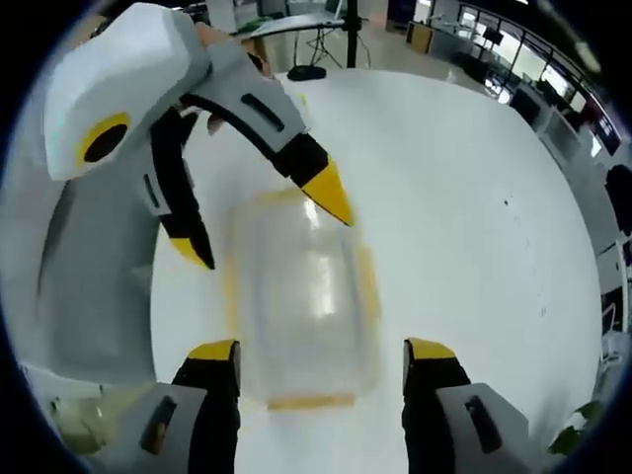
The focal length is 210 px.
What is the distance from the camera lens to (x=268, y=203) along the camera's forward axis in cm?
26.2

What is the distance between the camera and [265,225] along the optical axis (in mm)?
250

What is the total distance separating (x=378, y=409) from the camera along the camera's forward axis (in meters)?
0.17

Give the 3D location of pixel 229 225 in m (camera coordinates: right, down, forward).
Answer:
(-0.114, -0.022, 0.251)

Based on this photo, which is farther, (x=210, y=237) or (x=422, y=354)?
(x=210, y=237)

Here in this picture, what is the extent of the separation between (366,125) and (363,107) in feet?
0.23

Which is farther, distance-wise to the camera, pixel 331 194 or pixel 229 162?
pixel 229 162

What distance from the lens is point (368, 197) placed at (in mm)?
261

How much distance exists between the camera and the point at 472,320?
0.19 metres

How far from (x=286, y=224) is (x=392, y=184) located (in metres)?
0.15

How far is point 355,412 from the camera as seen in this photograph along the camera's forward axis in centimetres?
16.5

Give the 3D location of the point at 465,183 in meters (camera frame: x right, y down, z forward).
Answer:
(0.242, -0.099, 0.272)

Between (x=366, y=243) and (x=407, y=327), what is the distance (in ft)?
0.35

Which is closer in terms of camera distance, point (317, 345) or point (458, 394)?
point (458, 394)

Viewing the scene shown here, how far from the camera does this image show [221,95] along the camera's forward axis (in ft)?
0.23

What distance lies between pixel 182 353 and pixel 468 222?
1.375 feet

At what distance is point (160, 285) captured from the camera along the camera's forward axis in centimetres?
22.2

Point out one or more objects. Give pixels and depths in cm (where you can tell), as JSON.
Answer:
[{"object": "grey chair", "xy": [89, 296]}, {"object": "latches", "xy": [367, 281], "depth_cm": 22.0}]
